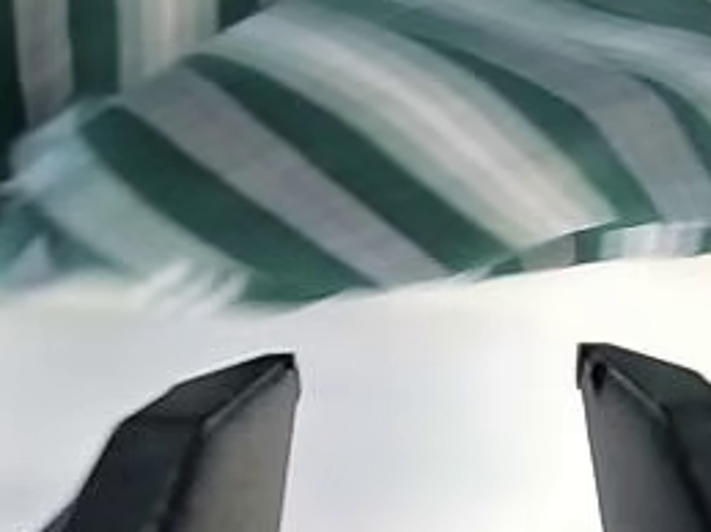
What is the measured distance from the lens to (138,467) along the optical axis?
0.234ft

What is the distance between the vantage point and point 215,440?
0.247ft

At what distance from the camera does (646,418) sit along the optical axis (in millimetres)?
75

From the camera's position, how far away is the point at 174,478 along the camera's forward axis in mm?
70

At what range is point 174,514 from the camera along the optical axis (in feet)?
0.219

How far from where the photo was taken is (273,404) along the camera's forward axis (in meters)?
0.086
